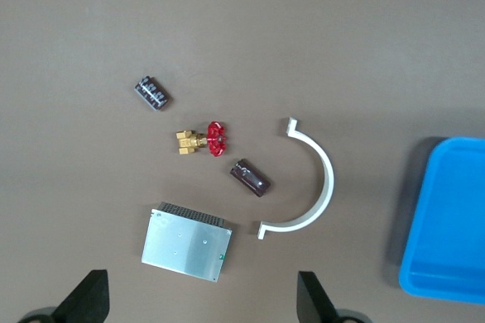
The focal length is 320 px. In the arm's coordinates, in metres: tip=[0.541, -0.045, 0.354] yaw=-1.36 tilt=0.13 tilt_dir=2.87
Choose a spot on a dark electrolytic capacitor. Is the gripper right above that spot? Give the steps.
Dark electrolytic capacitor: at (242, 171)
Where the gripper would land: (229, 160)
Offset right in the picture ≈ 0.021 m
Offset up in the picture ≈ -0.013 m
Picture right, in the arm's axes = (cos(yaw), sin(yaw)) = (cos(-1.36), sin(-1.36)) = (0.209, -0.978)
Picture up, in the arm's axes = (-sin(yaw), cos(yaw)) = (0.978, 0.209)
Move = offset right * picture right + offset up * picture up = 0.021 * (0.209, -0.978) + (-0.013) * (0.978, 0.209) = (-0.008, -0.023) m
Target = tip + move = (0.541, -0.045) + (-0.008, -0.023) = (0.533, -0.068) m
Length of the move = sqrt((-0.008)^2 + (-0.023)^2) = 0.024 m
Lined up (within 0.02 m)? 0.024 >= 0.02, so no
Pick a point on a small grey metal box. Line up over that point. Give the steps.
Small grey metal box: at (185, 242)
Where the gripper would land: (229, 160)
Offset right in the picture ≈ -0.071 m
Offset up in the picture ≈ -0.126 m
Picture right, in the arm's axes = (cos(yaw), sin(yaw)) = (cos(-1.36), sin(-1.36)) = (0.209, -0.978)
Picture up, in the arm's axes = (-sin(yaw), cos(yaw)) = (0.978, 0.209)
Move = offset right * picture right + offset up * picture up = -0.071 * (0.209, -0.978) + (-0.126) * (0.978, 0.209) = (-0.138, 0.043) m
Target = tip + move = (0.541, -0.045) + (-0.138, 0.043) = (0.403, -0.002) m
Length of the move = sqrt((-0.138)^2 + 0.043^2) = 0.145 m
Lined up before the move (within 0.02 m)? 0.145 >= 0.02, so no
